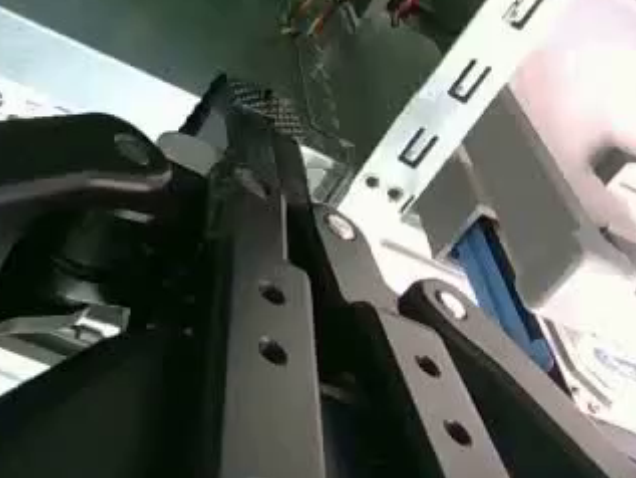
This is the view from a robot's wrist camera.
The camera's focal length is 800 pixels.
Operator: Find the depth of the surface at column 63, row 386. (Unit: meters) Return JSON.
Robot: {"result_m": 0.076}
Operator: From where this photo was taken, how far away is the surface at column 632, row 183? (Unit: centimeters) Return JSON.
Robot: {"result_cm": 41.9}
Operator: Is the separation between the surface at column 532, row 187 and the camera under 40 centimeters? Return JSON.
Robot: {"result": true}
